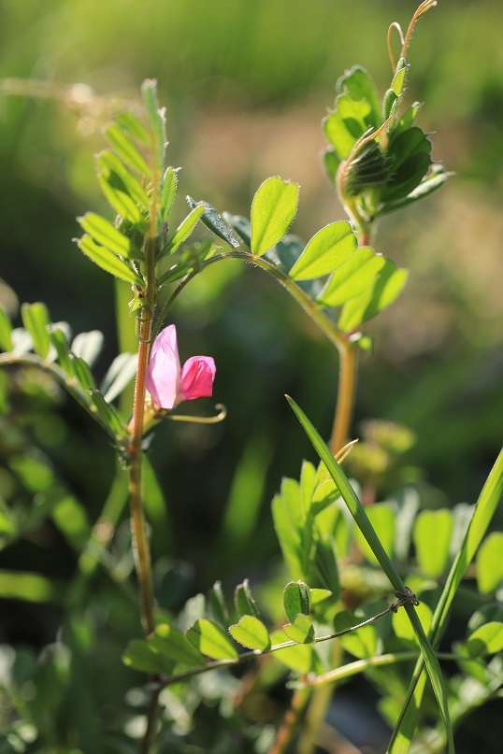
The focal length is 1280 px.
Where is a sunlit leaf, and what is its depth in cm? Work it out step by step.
Pixel: (380, 556)
Opposite edges: (287, 396), (452, 749)
Apparent size = √((452 − 287)² + (749 − 396)²) = 390 px
True size ≈ 6.9 cm
Distance = focal length × true size ÷ apparent size = 1280 × 6.9 ÷ 390 = 22.6 cm
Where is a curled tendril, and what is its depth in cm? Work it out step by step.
Pixel: (201, 419)
Opposite edges: (165, 418), (226, 414)
Apparent size = √((226 − 165)² + (418 − 414)²) = 61 px
True size ≈ 1.2 cm
Distance = focal length × true size ÷ apparent size = 1280 × 1.2 ÷ 61 = 25.2 cm
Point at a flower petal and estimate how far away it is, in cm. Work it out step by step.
Pixel: (164, 369)
Opposite edges: (162, 407), (166, 327)
Apparent size = √((166 − 162)² + (407 − 327)²) = 80 px
True size ≈ 1.5 cm
Distance = focal length × true size ÷ apparent size = 1280 × 1.5 ÷ 80 = 24.0 cm
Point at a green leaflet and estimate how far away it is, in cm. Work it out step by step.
Pixel: (154, 116)
Opposite edges: (148, 78), (162, 163)
Apparent size = √((162 − 148)² + (163 − 78)²) = 86 px
True size ≈ 1.4 cm
Distance = focal length × true size ÷ apparent size = 1280 × 1.4 ÷ 86 = 20.8 cm
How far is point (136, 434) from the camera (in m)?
0.24
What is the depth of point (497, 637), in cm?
24.4
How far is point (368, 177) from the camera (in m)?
0.24
